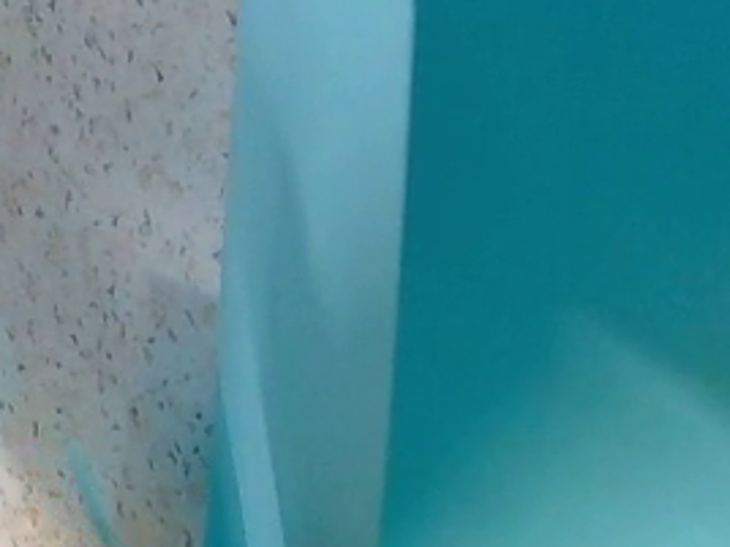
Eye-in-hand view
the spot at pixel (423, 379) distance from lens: 5.0 inches
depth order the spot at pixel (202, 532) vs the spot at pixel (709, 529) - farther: the spot at pixel (202, 532)
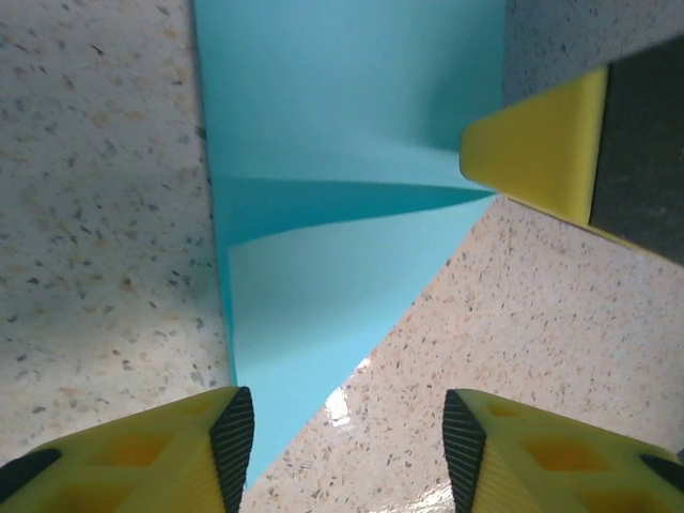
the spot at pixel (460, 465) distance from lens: 3.2 inches
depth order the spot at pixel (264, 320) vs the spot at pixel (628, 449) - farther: the spot at pixel (264, 320)
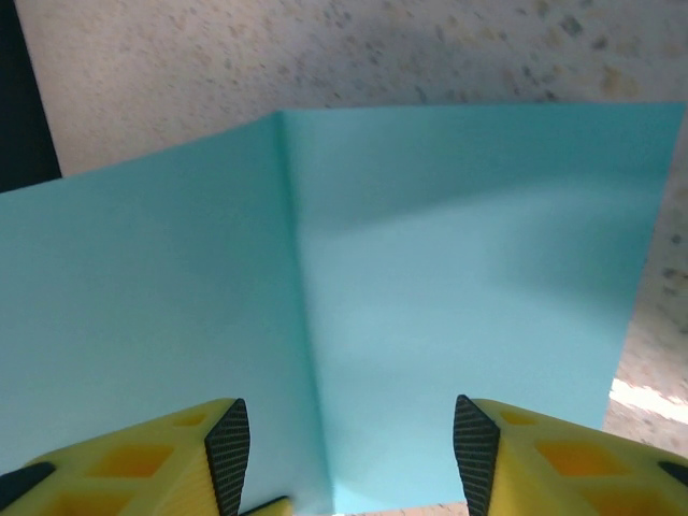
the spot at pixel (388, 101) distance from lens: 5.4 inches
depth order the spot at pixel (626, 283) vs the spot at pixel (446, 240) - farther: the spot at pixel (446, 240)
